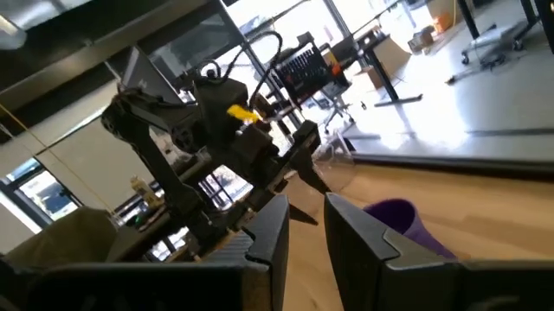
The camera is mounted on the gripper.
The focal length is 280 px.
Can you tell how far the surface at (x=389, y=119) is from the camera, in feet? A rough figure will do.
Answer:
10
Please compare the surface at (x=530, y=183) and the surface at (x=375, y=235) and say which is nearer to the camera.
Answer:
surface at (x=375, y=235)
How far is the surface at (x=68, y=28) from me, looking through this camera, in feet? A rough figure will do.
Answer:
10
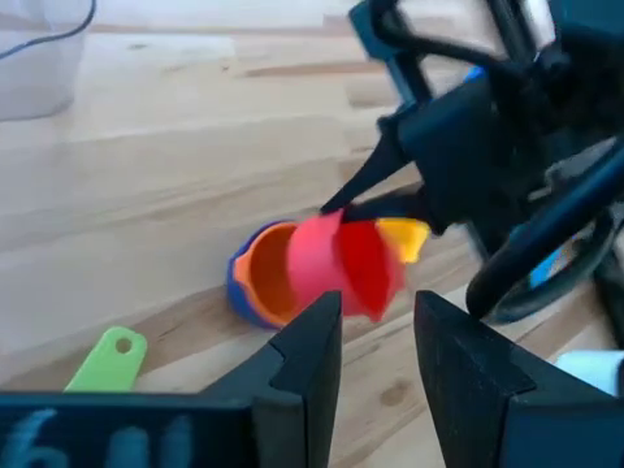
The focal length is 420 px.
Can you tell how far the surface at (x=50, y=173) is from the camera, in feet? A rough figure will do.
Answer:
1
Please compare the surface at (x=177, y=230) and the surface at (x=258, y=21) and say which is nearer to the camera.
Answer:
surface at (x=177, y=230)
How far is the surface at (x=30, y=66) from me, looking through this camera, in feet? A rough figure will do.
Answer:
1
